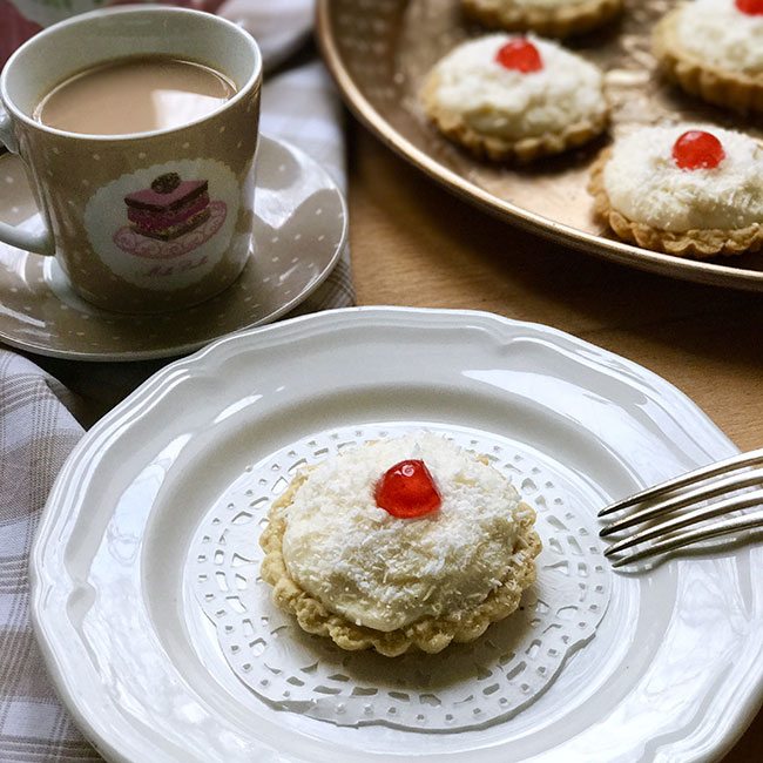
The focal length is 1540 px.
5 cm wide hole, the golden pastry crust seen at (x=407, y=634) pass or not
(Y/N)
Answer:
N
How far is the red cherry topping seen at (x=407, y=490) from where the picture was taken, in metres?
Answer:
~0.423 m
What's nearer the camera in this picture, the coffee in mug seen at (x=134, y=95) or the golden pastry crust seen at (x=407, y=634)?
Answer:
The golden pastry crust
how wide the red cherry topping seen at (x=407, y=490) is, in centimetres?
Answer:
~1.8 cm
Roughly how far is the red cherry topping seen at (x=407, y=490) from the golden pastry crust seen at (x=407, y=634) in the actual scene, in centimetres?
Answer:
~3.9 cm
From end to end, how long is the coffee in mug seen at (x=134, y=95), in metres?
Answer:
~0.067 m
